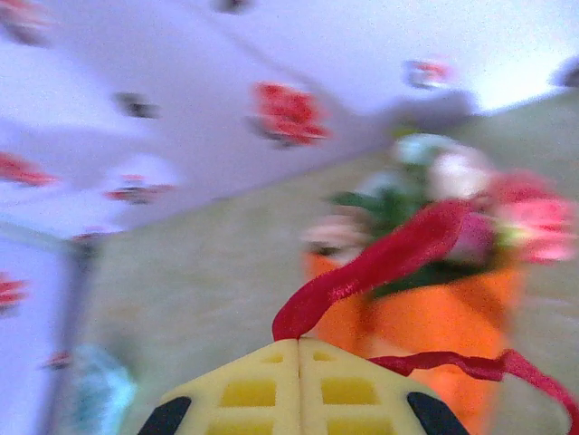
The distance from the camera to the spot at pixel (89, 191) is 56.6 centimeters.
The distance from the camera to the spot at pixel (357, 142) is 45.4 centimeters.
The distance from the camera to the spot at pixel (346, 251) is 37.1 centimeters.
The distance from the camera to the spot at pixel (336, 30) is 30.8 centimeters.
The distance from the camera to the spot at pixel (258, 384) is 7.1 centimeters.
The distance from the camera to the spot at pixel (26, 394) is 65.2 centimeters.
